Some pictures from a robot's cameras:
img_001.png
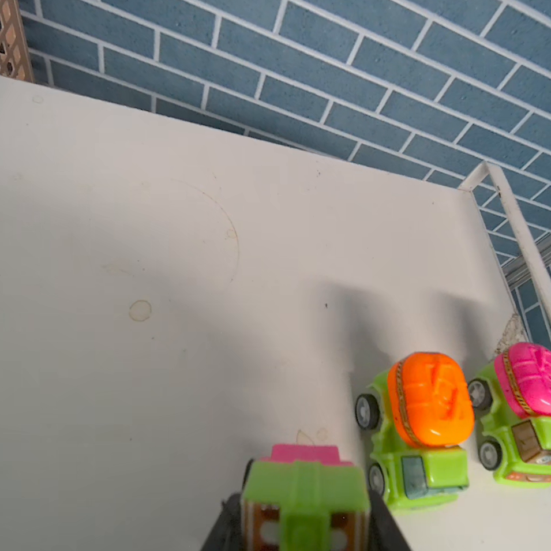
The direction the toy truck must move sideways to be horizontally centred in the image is left.
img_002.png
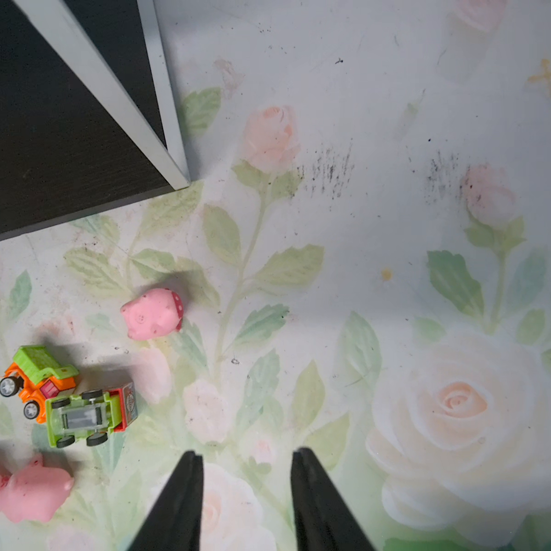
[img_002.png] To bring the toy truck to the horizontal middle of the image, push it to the right.
